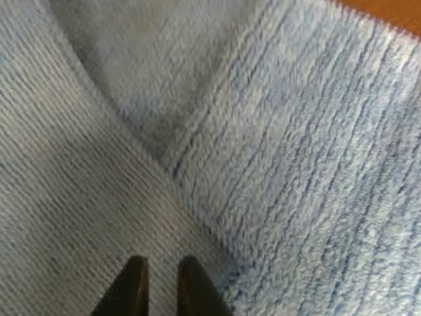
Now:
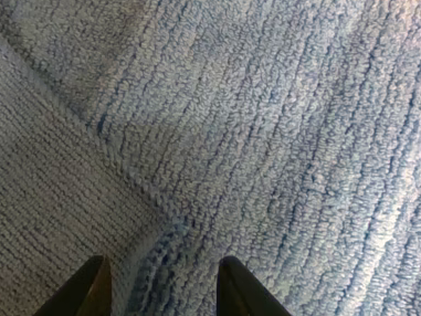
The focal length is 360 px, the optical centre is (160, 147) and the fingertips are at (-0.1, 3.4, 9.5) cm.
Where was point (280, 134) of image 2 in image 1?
[335, 188]
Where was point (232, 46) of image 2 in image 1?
[294, 106]
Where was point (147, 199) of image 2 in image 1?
[214, 239]
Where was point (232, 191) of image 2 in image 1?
[290, 238]
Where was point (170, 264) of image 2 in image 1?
[231, 299]
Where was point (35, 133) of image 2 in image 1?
[121, 173]
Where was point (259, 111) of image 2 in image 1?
[317, 166]
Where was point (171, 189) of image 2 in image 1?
[235, 231]
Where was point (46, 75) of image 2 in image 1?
[129, 123]
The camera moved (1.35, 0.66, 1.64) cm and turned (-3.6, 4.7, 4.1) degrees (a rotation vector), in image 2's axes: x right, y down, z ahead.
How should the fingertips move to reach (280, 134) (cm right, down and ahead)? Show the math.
Match in image 1: (335, 188)
Lens distortion: small, but the shift is too small to rely on once the turn is undone
Estimated depth: about 11.7 cm
Right of the camera = (x - centre x) * depth / focal length = (280 - 160) * 11.7 / 360 = 3.9 cm
Down from the camera = (y - centre y) * depth / focal length = (134 - 147) * 11.7 / 360 = -0.4 cm
Offset = (right, down, depth) - fingertips = (3.9, -0.4, 11.7) - (-0.1, 3.4, 9.5) = (4.0, -3.8, 2.2) cm
Between the fingers? no
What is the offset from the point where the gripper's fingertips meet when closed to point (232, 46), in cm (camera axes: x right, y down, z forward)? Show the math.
Match in image 1: (294, 106)
Lens distortion: small
With the camera's turn undone = (294, 106) rotated by (3.6, -4.7, -4.1) degrees = (258, 76)
Parallax in y = 76 - 46 = 30 px
Pixels from centre = 76 - 147 = -71 px
Depth = (focal length * move down - pixels from centre * move ahead) / parallax = (360 * 0.66 - (-71) * 1.64) / 30 = (237.6 - (-116.44)) / 30 = 354.04 / 30 = 11.8 cm
Right of the camera = (x - centre x) * depth / focal length = (232 - 160) * 11.8 / 360 = 2.4 cm
Down from the camera = (y - centre y) * depth / focal length = (46 - 147) * 11.8 / 360 = -3.3 cm
Offset = (right, down, depth) - fingertips = (2.4, -3.3, 11.8) - (-0.1, 3.4, 9.5) = (2.5, -6.7, 2.3) cm
Between the fingers? no
